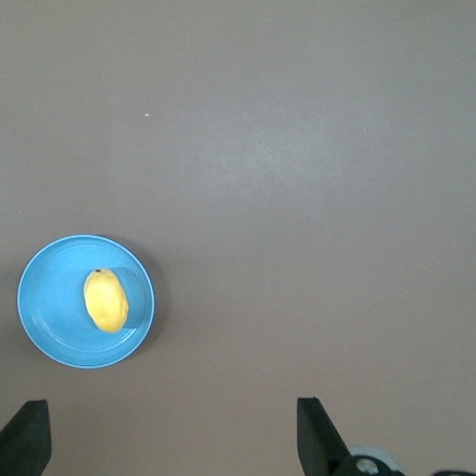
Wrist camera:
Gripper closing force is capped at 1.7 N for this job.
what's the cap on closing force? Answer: It's capped at 1.7 N.
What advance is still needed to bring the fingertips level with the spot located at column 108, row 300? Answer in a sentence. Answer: Counting only the direction the gripper points, the spot located at column 108, row 300 is ahead of the jaw tips by 0.396 m.
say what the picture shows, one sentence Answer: A yellow oval item sits on a round blue plate on a plain grey-brown surface, with dark gripper fingers at the bottom edge.
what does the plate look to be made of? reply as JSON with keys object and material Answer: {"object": "plate", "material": "plastic"}
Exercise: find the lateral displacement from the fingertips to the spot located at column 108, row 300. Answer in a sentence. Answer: The lateral move that lines the hand up with the spot located at column 108, row 300 is 0.110 m to the left.
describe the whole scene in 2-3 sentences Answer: A mostly empty, smooth grey-brown surface is seen from above. On the left is a blue plate holding one yellow, rounded item with a dark spot at one end. Two black gripper fingers poke in along the bottom.
